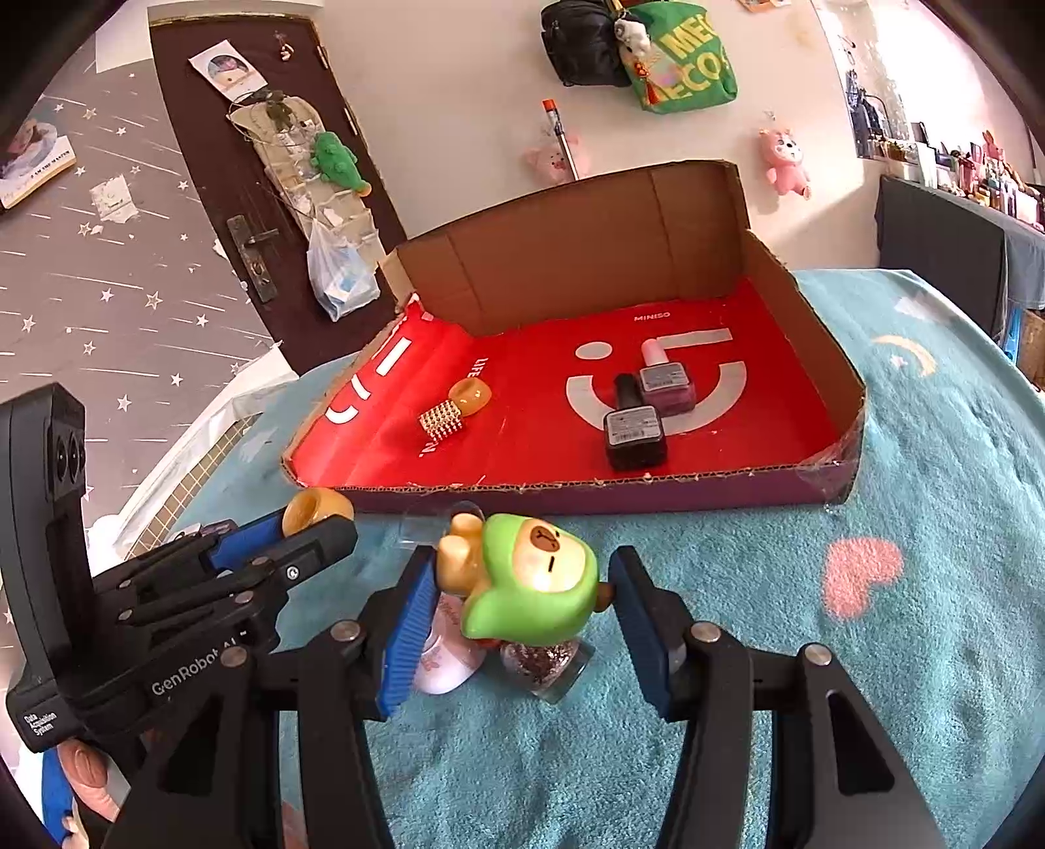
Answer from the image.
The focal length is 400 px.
Operator: How wide is the green-hooded bear figurine at <524, 576> where the fingers would close on it?
a) 160 millimetres b) 48 millimetres c) 88 millimetres
Robot: b
Operator: Which is further off, the green-hooded bear figurine at <524, 576> or the teal cloth at <481, 765>?
a) the green-hooded bear figurine b) the teal cloth
Robot: b
Operator: What's the as-the-crow-flies distance from the teal cloth at <481, 765> to the green-hooded bear figurine at <524, 576>?
a) 224 millimetres b) 108 millimetres c) 322 millimetres d) 155 millimetres
Robot: b
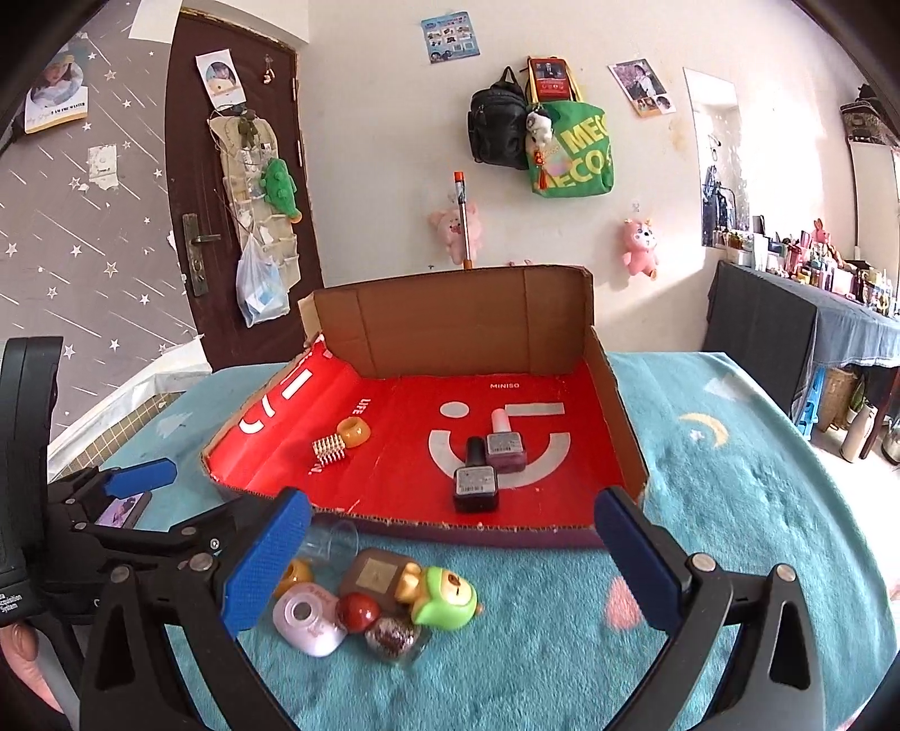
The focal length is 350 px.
Operator: How wide is the pink nail polish bottle at <507, 455> where the fingers would close on it?
a) 20 millimetres b) 47 millimetres c) 31 millimetres
Robot: c
